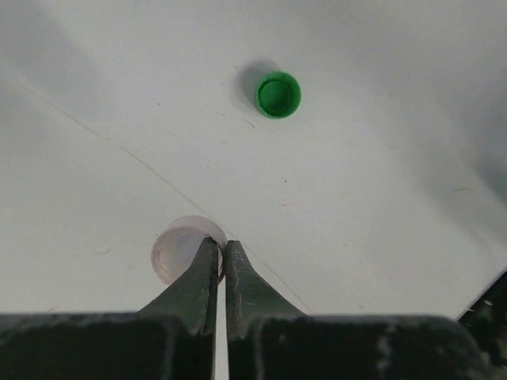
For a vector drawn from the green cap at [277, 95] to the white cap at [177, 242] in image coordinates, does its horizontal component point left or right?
left
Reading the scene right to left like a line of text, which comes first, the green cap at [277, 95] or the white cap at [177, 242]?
the green cap
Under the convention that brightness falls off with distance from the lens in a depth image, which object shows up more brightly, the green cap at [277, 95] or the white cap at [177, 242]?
the white cap
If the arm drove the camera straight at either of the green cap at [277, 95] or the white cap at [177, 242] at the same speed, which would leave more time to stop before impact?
the green cap
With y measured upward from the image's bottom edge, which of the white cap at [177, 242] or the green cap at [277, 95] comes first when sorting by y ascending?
the white cap
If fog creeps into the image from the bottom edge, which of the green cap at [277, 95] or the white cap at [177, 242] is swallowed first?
the white cap
